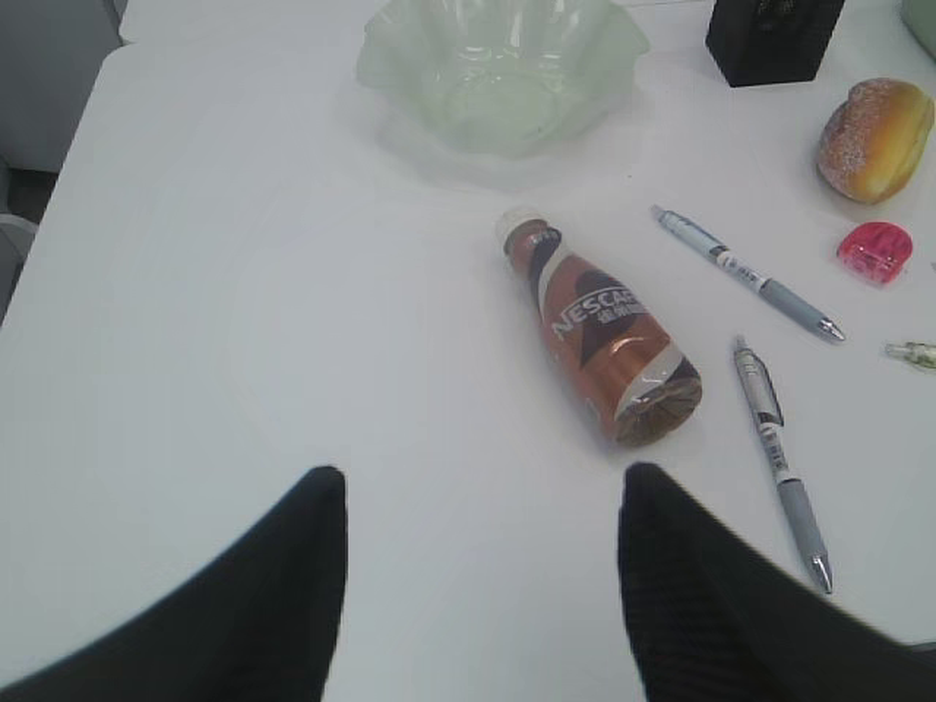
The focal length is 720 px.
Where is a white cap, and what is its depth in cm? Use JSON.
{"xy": [518, 215], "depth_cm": 45.1}
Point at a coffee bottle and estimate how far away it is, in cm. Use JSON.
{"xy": [632, 376], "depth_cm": 35.7}
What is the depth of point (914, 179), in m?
0.523
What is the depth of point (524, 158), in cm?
54.6
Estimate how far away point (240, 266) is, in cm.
48.3
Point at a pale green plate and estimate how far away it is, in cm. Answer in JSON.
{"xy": [502, 76], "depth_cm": 61.5}
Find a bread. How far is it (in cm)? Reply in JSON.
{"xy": [875, 135], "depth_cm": 47.0}
